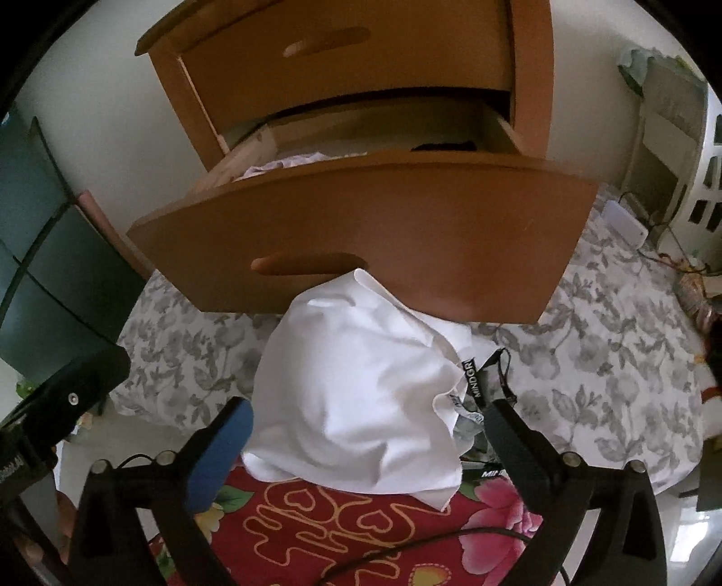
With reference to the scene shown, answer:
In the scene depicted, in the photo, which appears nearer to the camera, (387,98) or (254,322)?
(387,98)

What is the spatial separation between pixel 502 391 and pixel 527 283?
17.6 cm

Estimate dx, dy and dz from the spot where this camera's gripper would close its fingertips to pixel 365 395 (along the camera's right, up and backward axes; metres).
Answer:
(-0.001, -0.017, -0.056)

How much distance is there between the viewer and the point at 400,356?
0.20m

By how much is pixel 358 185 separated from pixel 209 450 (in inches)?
5.55

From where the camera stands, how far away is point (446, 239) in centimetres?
16.0

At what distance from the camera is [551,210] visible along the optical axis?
0.396ft

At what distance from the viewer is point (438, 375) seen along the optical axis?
0.20 m

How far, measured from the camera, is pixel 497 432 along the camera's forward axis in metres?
0.09

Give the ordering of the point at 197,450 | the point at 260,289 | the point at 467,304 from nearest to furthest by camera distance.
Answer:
1. the point at 197,450
2. the point at 467,304
3. the point at 260,289

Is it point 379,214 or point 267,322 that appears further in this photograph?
point 267,322

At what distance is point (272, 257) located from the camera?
7.97 inches

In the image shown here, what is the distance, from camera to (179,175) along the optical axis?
754 mm

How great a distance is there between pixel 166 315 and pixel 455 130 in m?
0.67

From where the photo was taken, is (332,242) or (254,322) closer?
(332,242)

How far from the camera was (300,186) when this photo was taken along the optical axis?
0.14m

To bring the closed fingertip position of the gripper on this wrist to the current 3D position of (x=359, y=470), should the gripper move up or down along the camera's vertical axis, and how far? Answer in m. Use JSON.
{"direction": "down", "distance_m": 0.065}

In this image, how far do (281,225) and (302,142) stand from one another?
32.9cm

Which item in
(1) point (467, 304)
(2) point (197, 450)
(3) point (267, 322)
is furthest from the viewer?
(3) point (267, 322)

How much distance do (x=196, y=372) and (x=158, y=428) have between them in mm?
138

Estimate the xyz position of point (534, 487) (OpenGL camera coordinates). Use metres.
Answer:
(0.052, -0.052, -0.062)

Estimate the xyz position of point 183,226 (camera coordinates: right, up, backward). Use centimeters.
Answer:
(-14.9, 7.4, -18.2)

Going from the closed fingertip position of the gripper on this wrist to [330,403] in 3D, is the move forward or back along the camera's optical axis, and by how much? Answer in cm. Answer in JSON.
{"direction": "forward", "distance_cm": 5.0}

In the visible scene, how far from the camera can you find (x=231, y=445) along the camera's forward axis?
0.09 metres

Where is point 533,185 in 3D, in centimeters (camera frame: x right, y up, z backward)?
(8.7, 6.9, -11.3)

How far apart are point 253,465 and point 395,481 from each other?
10.4 cm

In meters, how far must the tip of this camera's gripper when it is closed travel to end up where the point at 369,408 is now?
0.06
